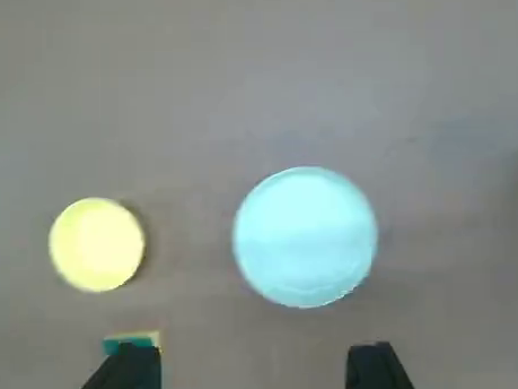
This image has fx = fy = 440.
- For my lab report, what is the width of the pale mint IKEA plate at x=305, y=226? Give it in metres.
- approximately 0.188 metres
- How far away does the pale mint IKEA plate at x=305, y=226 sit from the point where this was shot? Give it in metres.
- approximately 0.584 metres
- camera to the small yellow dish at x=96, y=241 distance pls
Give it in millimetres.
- approximately 595 millimetres
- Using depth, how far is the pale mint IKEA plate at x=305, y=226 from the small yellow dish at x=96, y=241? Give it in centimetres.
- approximately 28.6 centimetres
